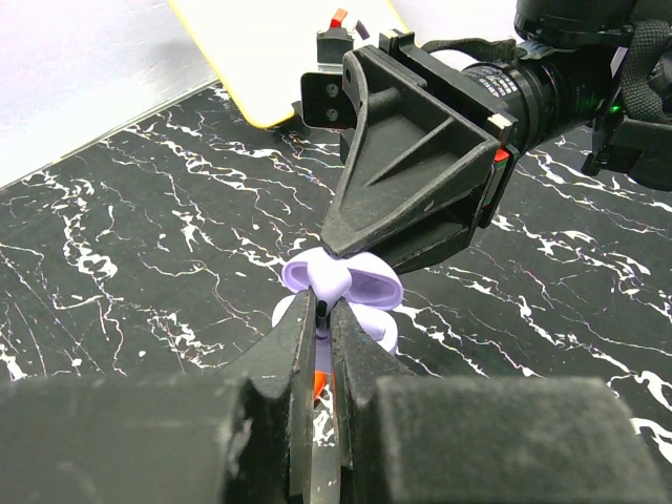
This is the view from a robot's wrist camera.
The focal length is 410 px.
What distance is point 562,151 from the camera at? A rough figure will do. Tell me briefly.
Relative to the camera, point 562,151 sits at a depth of 49 cm.
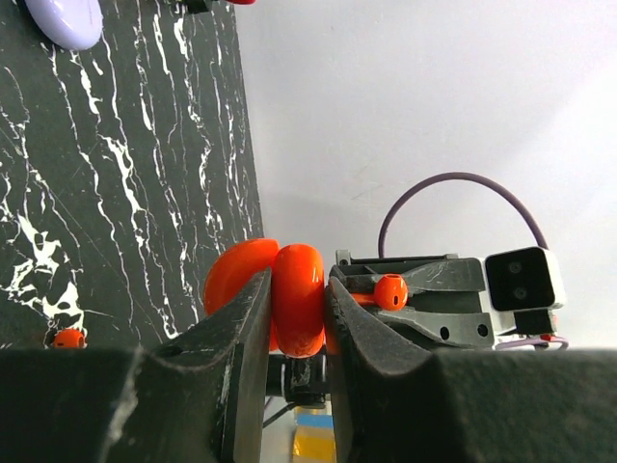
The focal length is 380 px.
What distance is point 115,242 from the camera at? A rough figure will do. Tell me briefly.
Relative to the camera, point 115,242 sits at a depth of 28 cm.
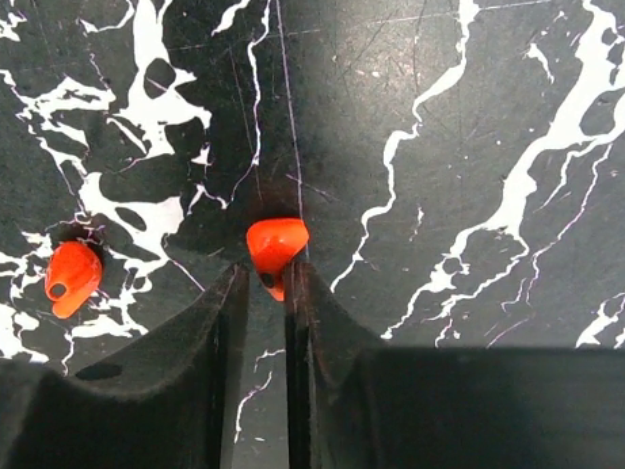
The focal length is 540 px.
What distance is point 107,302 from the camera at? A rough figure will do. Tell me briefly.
Relative to the camera, point 107,302 sits at a depth of 17 cm.
